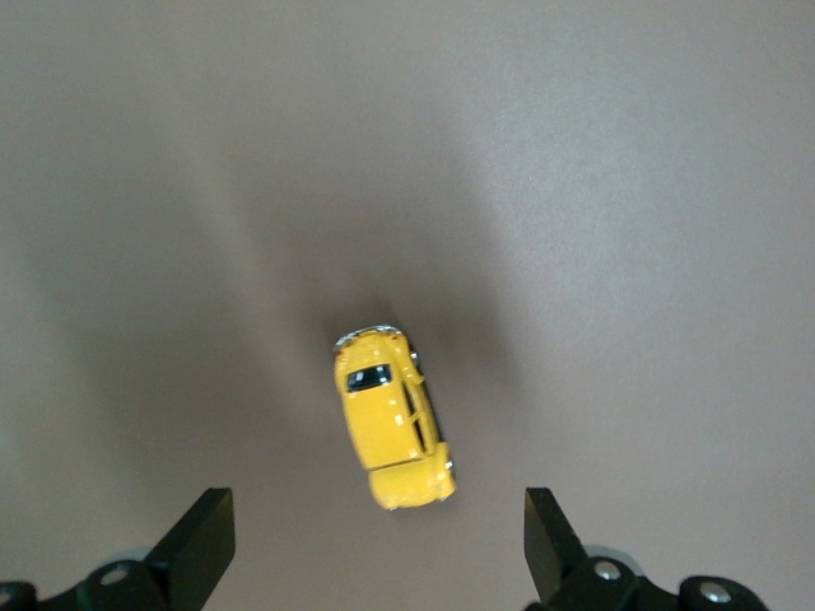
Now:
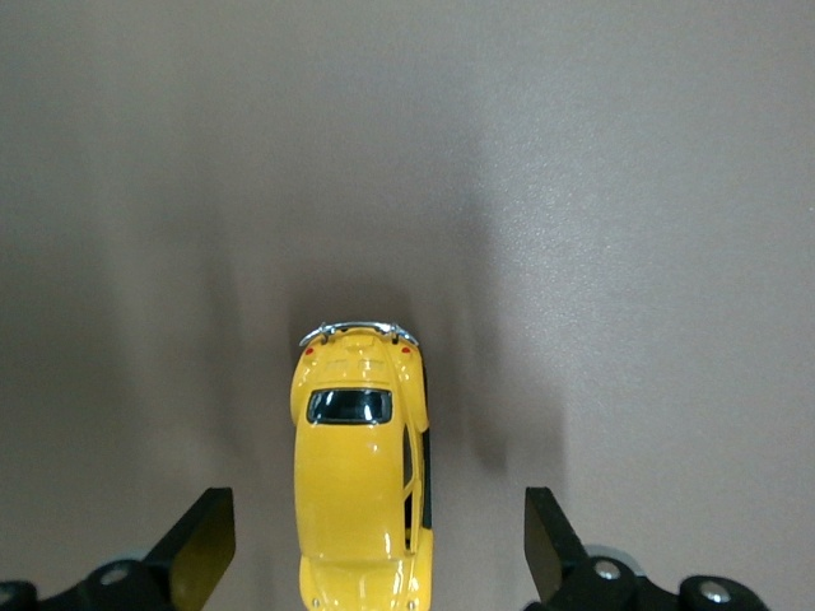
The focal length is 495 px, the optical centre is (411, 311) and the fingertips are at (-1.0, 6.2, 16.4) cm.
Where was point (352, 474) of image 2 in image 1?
[381, 416]
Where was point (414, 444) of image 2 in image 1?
[413, 391]
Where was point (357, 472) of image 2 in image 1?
[383, 414]
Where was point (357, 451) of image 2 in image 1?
[380, 402]
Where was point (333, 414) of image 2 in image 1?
[362, 384]
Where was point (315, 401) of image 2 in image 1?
[349, 380]
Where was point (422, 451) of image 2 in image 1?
[422, 393]
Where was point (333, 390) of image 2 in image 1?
[358, 371]
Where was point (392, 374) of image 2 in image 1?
[390, 354]
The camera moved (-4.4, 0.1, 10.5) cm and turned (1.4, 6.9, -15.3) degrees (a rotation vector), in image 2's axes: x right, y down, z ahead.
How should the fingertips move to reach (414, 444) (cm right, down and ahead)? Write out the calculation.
Match in image 1: (413, 391)
Lens distortion: small
Corrected for the turn = (413, 391) rotated by (-1.4, -6.9, 15.3) degrees = (331, 394)
Shift in x = 331 - 414 = -83 px
Pixels from centre = 331 - 411 = -80 px
Depth = (focal length * move right - pixels from centre * move ahead) / shift = (495 * (-4.4) - (-80) * 10.5) / (-83) = (-2178 - (-840)) / (-83) = -1338 / (-83) = 16.1 cm
Right of the camera = (x - centre x) * depth / focal length = (414 - 411) * 16.1 / 495 = 0.1 cm
Down from the camera = (y - centre y) * depth / focal length = (444 - 311) * 16.1 / 495 = 4.3 cm
From the fingertips = (right, down, depth) - fingertips = (0.1, 4.3, 16.1) - (-1.0, 6.2, 16.4) = (1.1, -1.9, -0.3) cm
Is that point where the fingertips would close? no
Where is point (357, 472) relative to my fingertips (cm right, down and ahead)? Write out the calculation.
Match in image 1: (383, 414)
Lens distortion: small
Corrected for the turn = (383, 414) rotated by (-1.4, -6.9, 15.3) degrees = (294, 409)
Shift in x = 294 - 357 = -63 px
Pixels from centre = 294 - 411 = -117 px
Depth = (focal length * move right - pixels from centre * move ahead) / shift = (495 * (-4.4) - (-117) * 10.5) / (-63) = (-2178 - (-1228.5)) / (-63) = -949.5 / (-63) = 15.1 cm
Right of the camera = (x - centre x) * depth / focal length = (357 - 411) * 15.1 / 495 = -1.6 cm
Down from the camera = (y - centre y) * depth / focal length = (472 - 311) * 15.1 / 495 = 4.9 cm
From the fingertips = (right, down, depth) - fingertips = (-1.6, 4.9, 15.1) - (-1.0, 6.2, 16.4) = (-0.6, -1.3, -1.3) cm
Is that point where the fingertips would close? maybe
